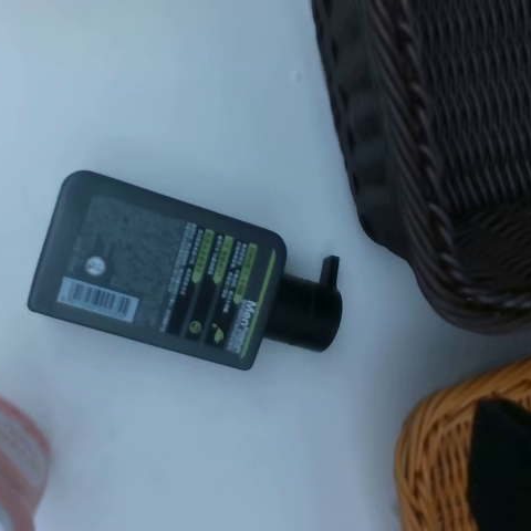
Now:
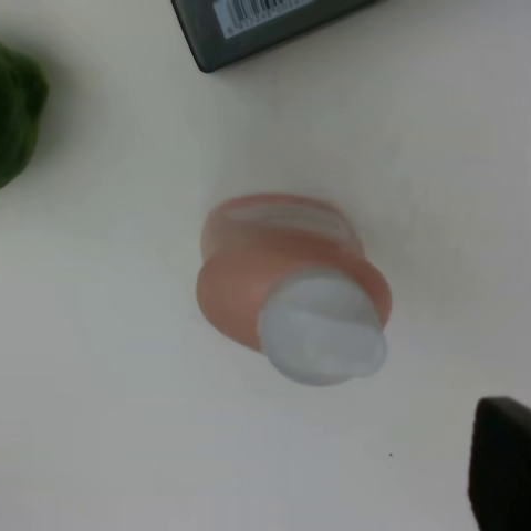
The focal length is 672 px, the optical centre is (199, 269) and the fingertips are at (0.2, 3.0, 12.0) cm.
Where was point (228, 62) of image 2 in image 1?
[48, 314]
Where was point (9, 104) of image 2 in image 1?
out of view
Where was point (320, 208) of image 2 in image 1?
[38, 444]
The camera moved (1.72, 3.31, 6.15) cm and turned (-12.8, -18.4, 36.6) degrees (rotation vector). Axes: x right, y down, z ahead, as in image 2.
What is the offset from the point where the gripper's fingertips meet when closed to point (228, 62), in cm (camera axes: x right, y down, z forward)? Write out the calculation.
Same point in image 1: (48, 314)
Lens distortion: small
Without the rotation = (48, 314) rotated by (12.8, 18.4, -36.6) degrees = (262, 186)
Parallax in y = 186 - 62 = 124 px
Pixels from centre = 186 - 269 = -83 px
Depth = (focal length × move down - pixels from centre × move ahead) / parallax = (672 × 3.31 - (-83) × 6.15) / 124 = (2224.32 - (-510.45)) / 124 = 2734.77 / 124 = 22.1 cm
Right of the camera = (x - centre x) × depth / focal length = (228 - 199) × 22.1 / 672 = 1.0 cm
Down from the camera = (y - centre y) × depth / focal length = (62 - 269) × 22.1 / 672 = -6.8 cm
From the fingertips = (right, down, depth) - fingertips = (1.0, -6.8, 22.1) - (0.2, 3.0, 12.0) = (0.8, -9.8, 10.1) cm
Between the fingers? no
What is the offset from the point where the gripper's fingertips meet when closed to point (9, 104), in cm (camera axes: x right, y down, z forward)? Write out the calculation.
Same point in image 1: out of view, so can't triangulate
Estimated depth ≈ 20.0 cm
Right of the camera = (x - centre x) × depth / focal length = (9 - 199) × 20.0 / 672 = -5.7 cm
Down from the camera = (y - centre y) × depth / focal length = (104 - 269) × 20.0 / 672 = -4.9 cm
From the fingertips = (right, down, depth) - fingertips = (-5.7, -4.9, 20.0) - (0.2, 3.0, 12.0) = (-5.9, -7.9, 8.0) cm
Between the fingers? no
